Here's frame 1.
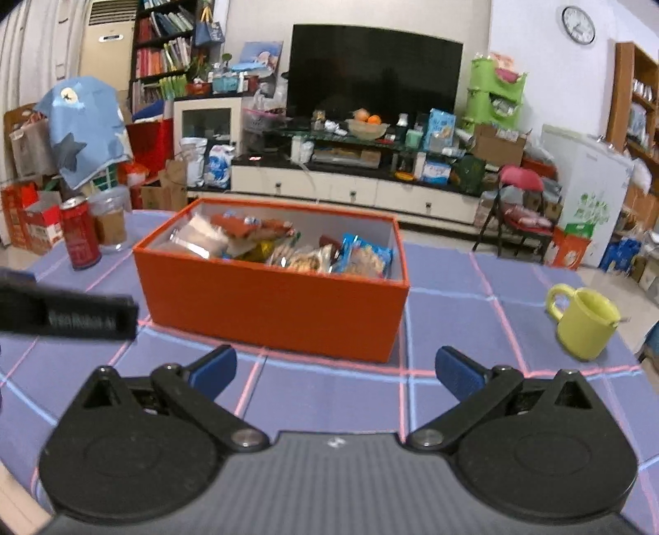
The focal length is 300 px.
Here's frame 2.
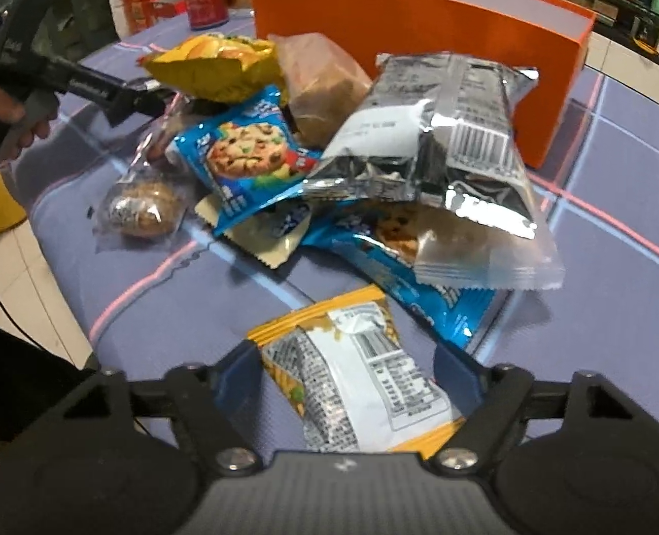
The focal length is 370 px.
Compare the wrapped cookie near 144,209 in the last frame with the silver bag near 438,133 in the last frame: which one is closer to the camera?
The silver bag
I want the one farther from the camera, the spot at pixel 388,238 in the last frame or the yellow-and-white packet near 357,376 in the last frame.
The spot at pixel 388,238 in the last frame
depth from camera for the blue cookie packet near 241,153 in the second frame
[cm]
Approx. 19 cm
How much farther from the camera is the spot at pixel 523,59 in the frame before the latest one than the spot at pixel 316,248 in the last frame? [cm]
128 cm
